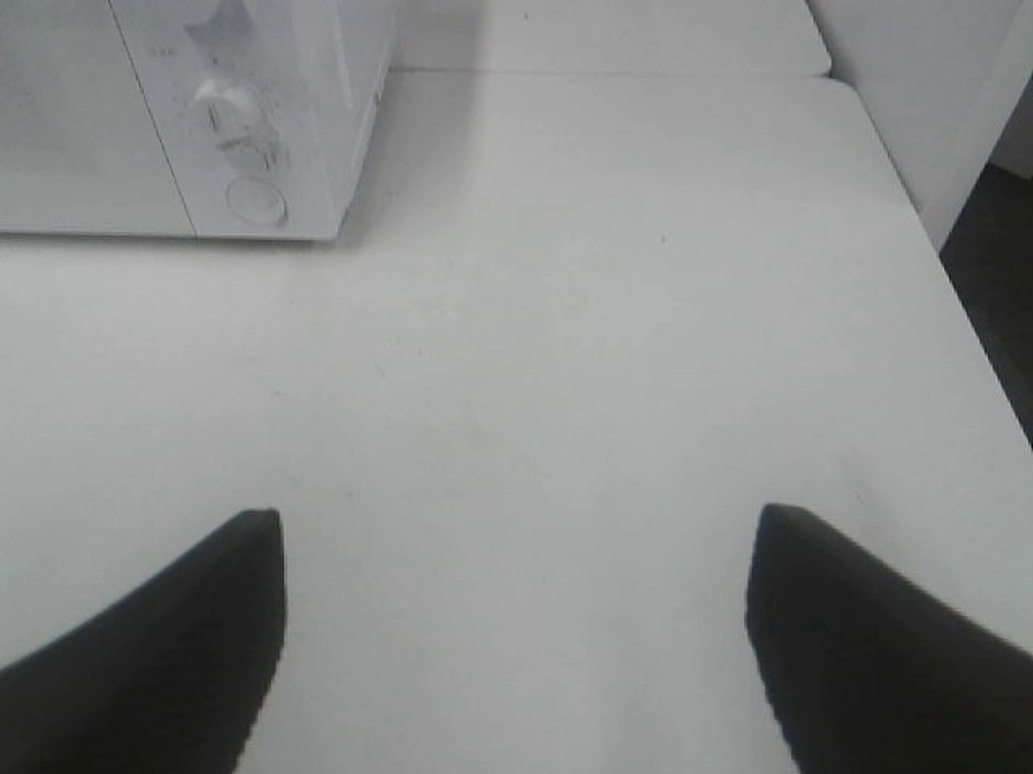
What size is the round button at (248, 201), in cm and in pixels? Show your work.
True size ~ 3.6 cm
Edges: (226, 201), (284, 201)
Size in the image = 284 - 226 = 58 px
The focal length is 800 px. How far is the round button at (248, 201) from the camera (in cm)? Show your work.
Distance from the camera = focal length * true size / size in the image = 800 * 3.6 / 58 = 49.7 cm
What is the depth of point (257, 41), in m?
0.43
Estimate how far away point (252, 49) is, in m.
0.43
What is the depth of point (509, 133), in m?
0.65
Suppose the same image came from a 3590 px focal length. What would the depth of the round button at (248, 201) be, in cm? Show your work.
Distance from the camera = focal length * true size / size in the image = 3590 * 3.6 / 58 = 222.8 cm
